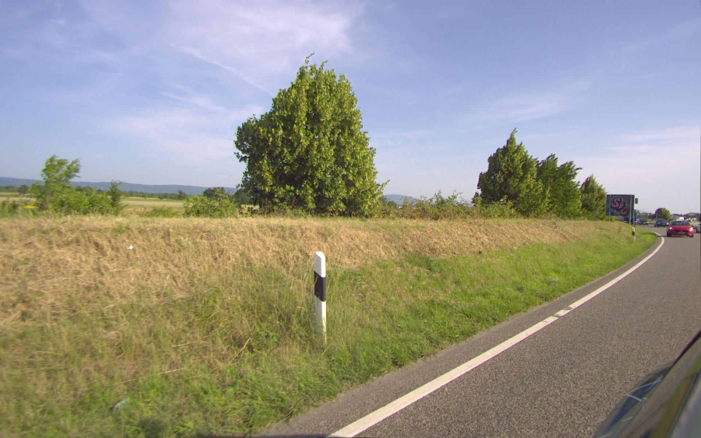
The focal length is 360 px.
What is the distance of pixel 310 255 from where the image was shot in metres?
5.33

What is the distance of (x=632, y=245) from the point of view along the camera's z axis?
17269 millimetres

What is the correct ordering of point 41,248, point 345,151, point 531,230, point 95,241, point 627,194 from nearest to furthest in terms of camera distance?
point 41,248, point 95,241, point 345,151, point 531,230, point 627,194

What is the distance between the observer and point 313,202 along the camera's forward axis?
29.6ft

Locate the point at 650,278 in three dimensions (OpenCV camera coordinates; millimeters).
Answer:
(7671, 1549, 9124)

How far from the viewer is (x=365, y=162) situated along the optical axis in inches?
386

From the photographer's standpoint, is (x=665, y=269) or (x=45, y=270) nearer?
(x=45, y=270)

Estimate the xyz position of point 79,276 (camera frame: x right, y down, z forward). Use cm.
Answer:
(-255, 57, 347)

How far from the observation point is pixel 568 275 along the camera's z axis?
8560mm

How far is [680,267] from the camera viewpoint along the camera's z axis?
36.4 ft

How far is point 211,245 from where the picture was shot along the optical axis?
15.1ft

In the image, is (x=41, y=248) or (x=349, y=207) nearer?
(x=41, y=248)

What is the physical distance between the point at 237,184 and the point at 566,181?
1090 inches

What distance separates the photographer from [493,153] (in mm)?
22013

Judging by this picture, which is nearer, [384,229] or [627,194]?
[384,229]

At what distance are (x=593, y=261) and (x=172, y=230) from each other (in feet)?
38.3

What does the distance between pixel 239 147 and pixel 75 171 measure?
23.7 meters

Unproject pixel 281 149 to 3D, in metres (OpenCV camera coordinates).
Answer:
(-1.61, -1.56, 9.04)

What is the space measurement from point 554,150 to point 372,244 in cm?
2918

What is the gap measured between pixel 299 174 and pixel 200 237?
4.72 meters

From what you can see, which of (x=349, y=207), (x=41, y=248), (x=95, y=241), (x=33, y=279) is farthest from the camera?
(x=349, y=207)

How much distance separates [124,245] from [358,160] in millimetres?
6502

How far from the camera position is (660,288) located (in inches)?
307
